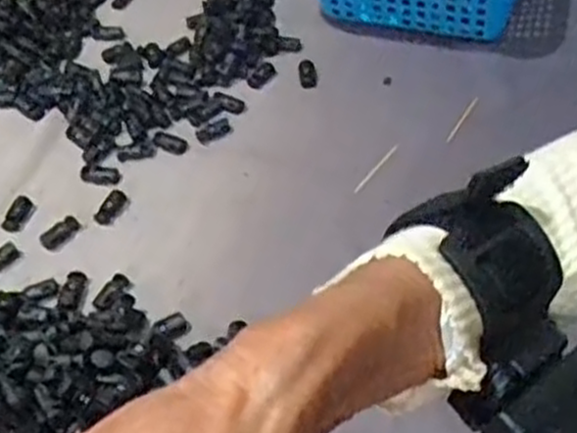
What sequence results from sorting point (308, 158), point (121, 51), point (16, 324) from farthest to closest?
point (121, 51) > point (308, 158) > point (16, 324)

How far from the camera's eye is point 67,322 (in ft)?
1.648

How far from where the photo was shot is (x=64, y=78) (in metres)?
0.671

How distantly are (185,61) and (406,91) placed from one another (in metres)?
0.193

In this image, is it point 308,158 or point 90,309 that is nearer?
point 90,309

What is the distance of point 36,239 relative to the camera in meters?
0.569

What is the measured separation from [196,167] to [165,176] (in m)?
0.025

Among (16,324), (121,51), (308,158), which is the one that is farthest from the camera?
(121,51)

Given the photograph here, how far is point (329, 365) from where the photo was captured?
0.203 m

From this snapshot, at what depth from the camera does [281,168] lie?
23.59 inches

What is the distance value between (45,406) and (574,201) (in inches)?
12.10

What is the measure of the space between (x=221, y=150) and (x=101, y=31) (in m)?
0.193

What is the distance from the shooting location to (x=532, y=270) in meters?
0.247

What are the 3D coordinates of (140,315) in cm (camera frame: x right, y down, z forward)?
(-9.3, 6.3, 51.2)

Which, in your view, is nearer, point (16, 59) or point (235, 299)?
point (235, 299)

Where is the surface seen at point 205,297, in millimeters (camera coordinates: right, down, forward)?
(-54, 53, 526)

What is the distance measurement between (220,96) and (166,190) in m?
0.108

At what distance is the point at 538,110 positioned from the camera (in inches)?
26.98

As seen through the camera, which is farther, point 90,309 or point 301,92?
point 301,92

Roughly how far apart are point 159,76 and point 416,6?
0.757 ft

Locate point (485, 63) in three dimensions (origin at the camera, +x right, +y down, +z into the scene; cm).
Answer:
(17.6, -13.7, 68.0)

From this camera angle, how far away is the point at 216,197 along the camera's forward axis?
1.928 ft

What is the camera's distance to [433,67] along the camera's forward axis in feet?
2.219
